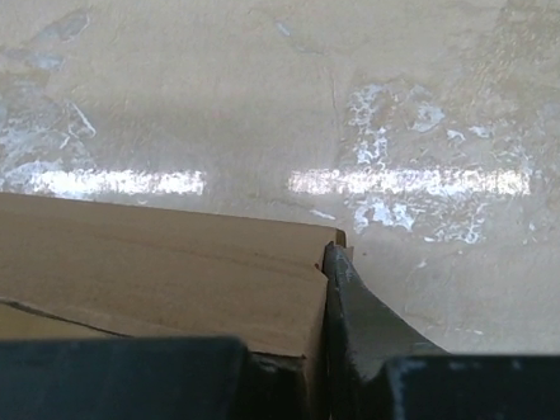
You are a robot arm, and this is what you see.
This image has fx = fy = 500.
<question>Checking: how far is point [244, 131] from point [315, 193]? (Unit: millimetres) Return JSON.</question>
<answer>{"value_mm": 49}</answer>
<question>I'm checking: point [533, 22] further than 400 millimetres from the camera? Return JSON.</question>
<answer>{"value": false}</answer>
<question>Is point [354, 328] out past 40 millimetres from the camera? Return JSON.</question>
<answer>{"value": true}</answer>
